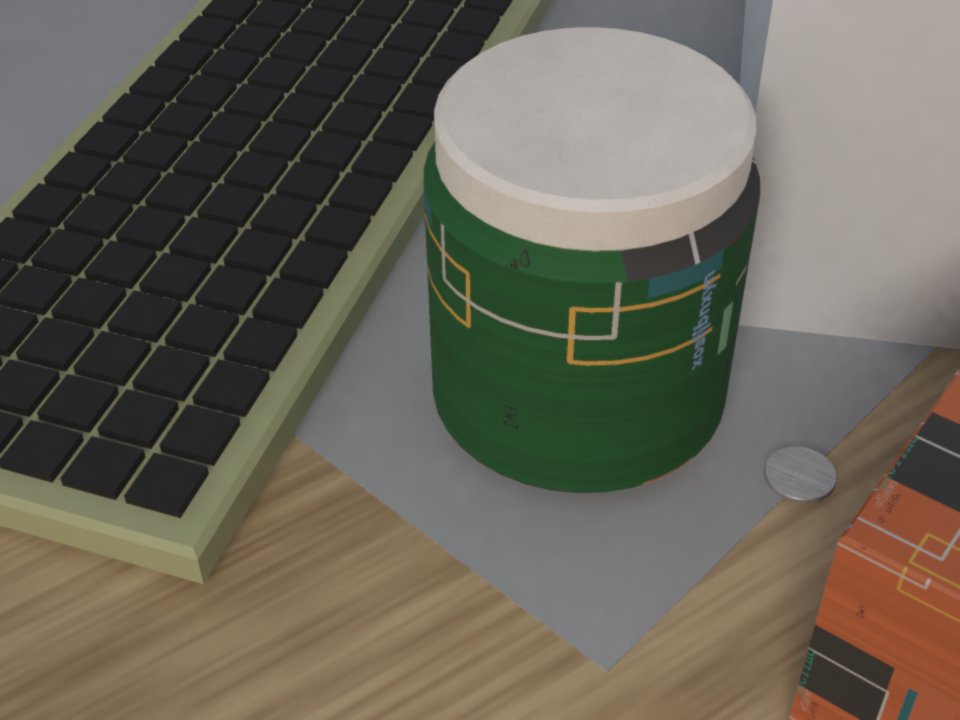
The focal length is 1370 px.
> does the coin seen at (800,475) sit closer to the lens than the jar seen at (587,254) does
nope
> Depth check: is the spot at (516,389) in front of the spot at (761,263) from the camera's point of view?
yep
> In this picture, how far from the camera is the spot at (934,259)?
15.6 inches
> Depth to the spot at (824,615), please.
11.4 inches
> If I'm looking through this camera, how far away is the spot at (759,229)?
15.7 inches
> distance from camera to the spot at (943,474)?
11.2 inches
> What is the depth value of the spot at (509,51)?
13.9 inches
